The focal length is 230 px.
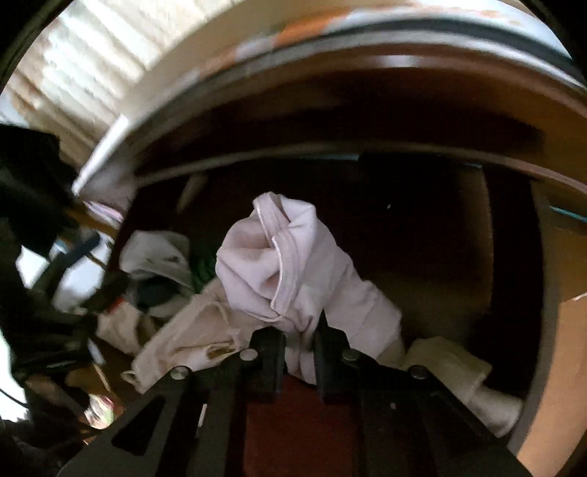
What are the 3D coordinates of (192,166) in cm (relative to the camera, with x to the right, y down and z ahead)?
(-8.0, -6.7, 15.1)

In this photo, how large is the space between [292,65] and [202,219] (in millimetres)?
256

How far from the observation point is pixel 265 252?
98mm

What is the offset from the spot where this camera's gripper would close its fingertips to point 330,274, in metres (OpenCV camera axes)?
(0.016, -0.026, -0.019)

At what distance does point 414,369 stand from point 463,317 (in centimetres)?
10.1

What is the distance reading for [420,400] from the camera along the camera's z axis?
5.1 cm

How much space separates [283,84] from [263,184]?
0.193 m

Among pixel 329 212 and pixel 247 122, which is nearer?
pixel 247 122

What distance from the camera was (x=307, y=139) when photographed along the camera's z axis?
0.102m

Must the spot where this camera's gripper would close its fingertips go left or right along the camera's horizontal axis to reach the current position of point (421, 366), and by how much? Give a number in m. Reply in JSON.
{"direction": "right", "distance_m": 0.044}

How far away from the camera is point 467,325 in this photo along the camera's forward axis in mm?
122

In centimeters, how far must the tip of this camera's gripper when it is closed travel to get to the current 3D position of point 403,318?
8.1

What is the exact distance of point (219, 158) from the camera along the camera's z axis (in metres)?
0.135

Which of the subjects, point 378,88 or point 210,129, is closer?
point 378,88

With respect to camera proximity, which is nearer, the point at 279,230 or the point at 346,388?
the point at 346,388

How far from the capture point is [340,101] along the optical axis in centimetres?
7.1

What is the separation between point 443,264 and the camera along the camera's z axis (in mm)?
149

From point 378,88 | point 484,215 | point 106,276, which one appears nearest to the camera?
point 378,88

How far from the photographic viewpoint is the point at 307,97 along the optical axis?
7.2cm

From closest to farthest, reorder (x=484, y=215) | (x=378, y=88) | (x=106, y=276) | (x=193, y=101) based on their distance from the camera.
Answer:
(x=378, y=88) < (x=193, y=101) < (x=106, y=276) < (x=484, y=215)

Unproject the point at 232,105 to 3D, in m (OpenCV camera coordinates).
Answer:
(-0.029, -0.066, 0.083)

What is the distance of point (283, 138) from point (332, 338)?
98mm

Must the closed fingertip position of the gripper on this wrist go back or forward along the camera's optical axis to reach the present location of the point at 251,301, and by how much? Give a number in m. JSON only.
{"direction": "back", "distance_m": 0.029}

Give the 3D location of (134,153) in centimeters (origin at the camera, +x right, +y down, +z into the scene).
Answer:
(-13.0, -8.0, 13.3)

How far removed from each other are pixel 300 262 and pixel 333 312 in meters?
0.038

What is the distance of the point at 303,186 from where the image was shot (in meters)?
0.231

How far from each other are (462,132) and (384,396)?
10.3cm
